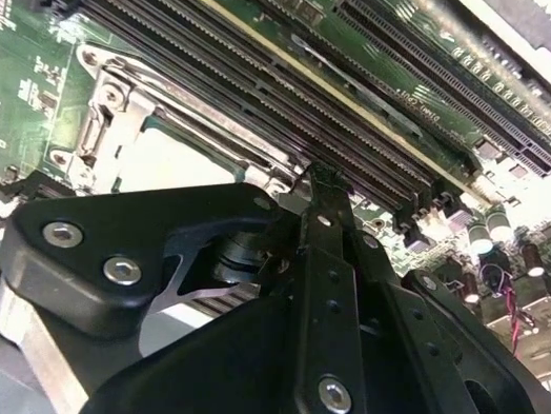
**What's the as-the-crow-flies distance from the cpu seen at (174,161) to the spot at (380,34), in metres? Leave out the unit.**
0.089

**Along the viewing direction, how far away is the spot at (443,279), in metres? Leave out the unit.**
0.182

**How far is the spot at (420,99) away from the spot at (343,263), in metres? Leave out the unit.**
0.069

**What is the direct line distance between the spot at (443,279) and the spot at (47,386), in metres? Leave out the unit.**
0.159

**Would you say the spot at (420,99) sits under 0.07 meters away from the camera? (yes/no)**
No

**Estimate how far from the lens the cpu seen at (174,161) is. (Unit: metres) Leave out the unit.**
0.163

